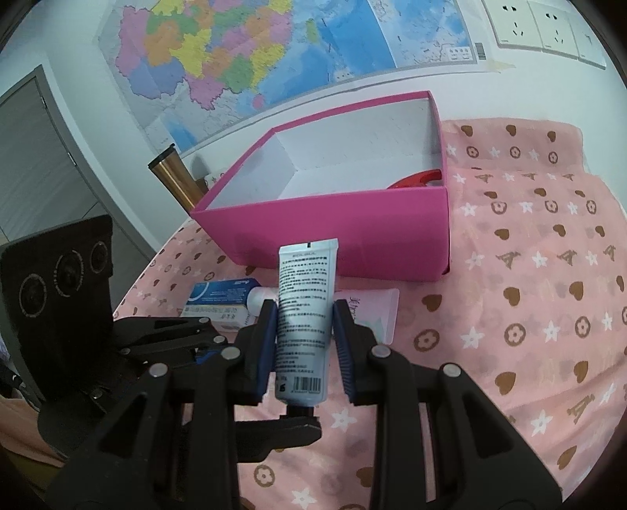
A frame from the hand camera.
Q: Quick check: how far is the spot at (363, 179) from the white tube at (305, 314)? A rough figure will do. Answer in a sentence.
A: Measured in 3D, the distance from the spot at (363, 179) to the white tube at (305, 314) is 29 cm.
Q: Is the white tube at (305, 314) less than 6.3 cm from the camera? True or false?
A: false
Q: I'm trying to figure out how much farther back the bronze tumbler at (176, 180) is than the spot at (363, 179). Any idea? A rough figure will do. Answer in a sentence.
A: Subtracting the depth of the spot at (363, 179) from that of the bronze tumbler at (176, 180) gives 16 cm.
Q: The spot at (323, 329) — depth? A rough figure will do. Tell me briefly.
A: The scene depth at the spot at (323, 329) is 11 cm.
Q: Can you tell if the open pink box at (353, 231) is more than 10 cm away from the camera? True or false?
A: true
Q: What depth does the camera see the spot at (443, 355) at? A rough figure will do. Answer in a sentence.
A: In camera coordinates, the spot at (443, 355) has a depth of 15 cm.
